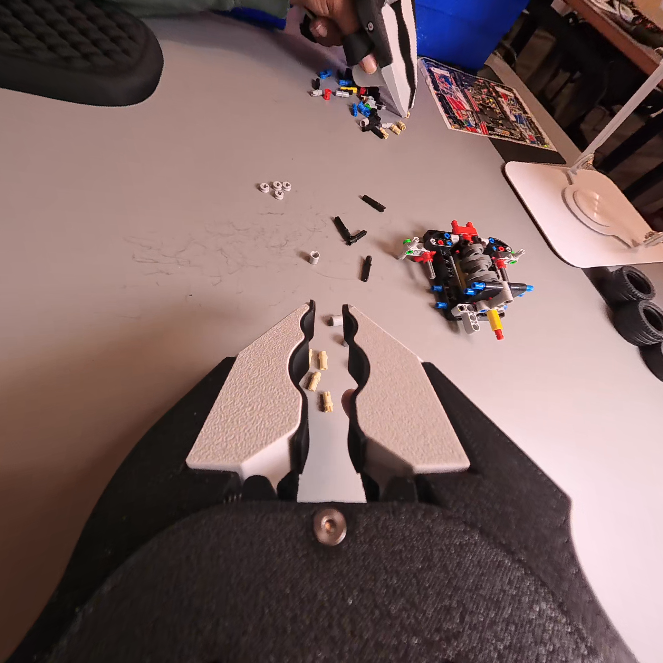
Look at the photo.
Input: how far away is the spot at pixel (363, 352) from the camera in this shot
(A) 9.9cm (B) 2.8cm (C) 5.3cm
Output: (A) 9.9cm
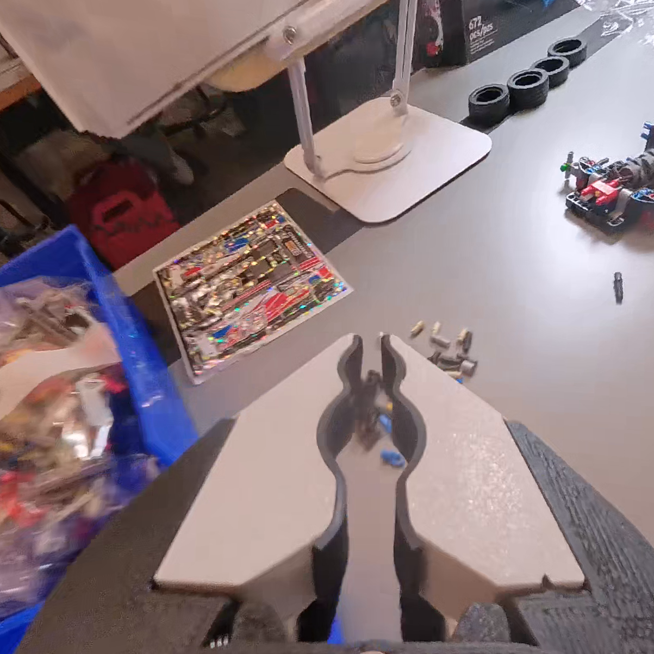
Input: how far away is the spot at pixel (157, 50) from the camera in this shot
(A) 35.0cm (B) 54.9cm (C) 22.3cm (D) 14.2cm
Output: (A) 35.0cm
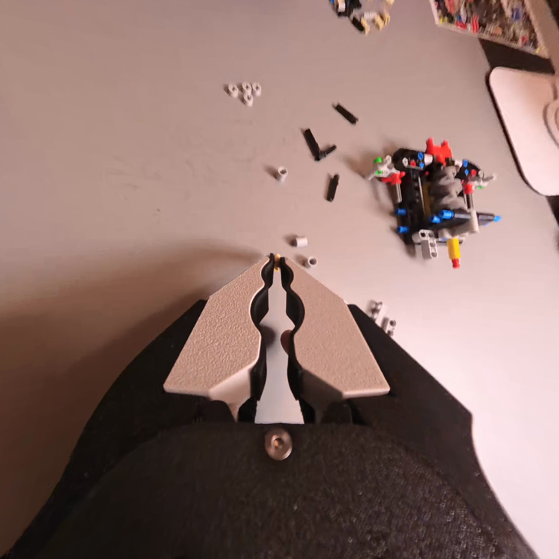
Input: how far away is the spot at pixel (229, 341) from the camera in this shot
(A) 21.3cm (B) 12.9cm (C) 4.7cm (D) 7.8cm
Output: (D) 7.8cm
